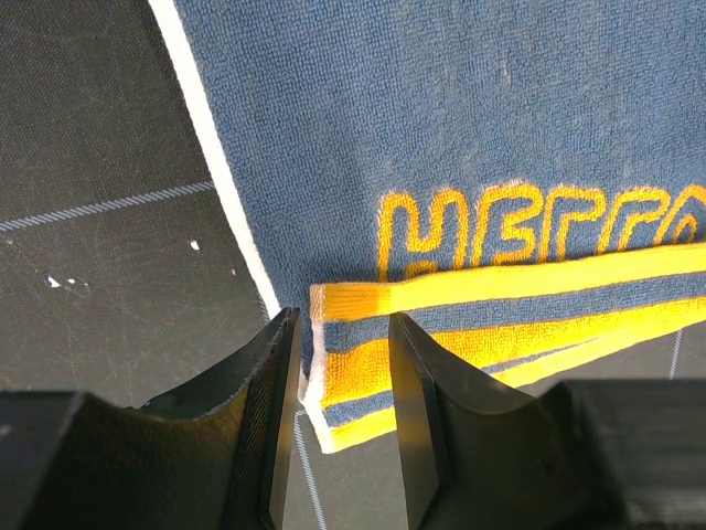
1. Sideways, where's the towel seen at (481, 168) compared to the fingertips in inches?
right by 2.0 in
2. Depth to the towel, please. Report lengths in inches.
~6.4 in
